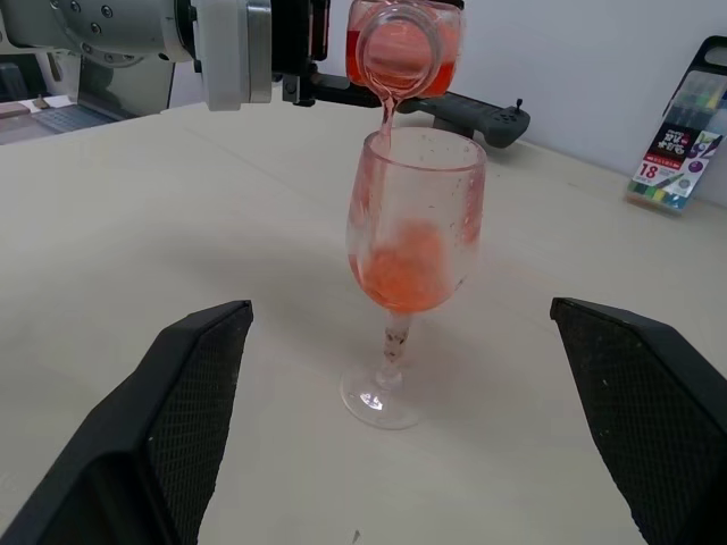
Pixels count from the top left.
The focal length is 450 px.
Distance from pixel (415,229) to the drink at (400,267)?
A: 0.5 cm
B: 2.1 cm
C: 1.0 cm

B

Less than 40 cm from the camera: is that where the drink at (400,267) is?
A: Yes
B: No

A

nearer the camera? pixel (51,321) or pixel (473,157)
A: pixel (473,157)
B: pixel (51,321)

A

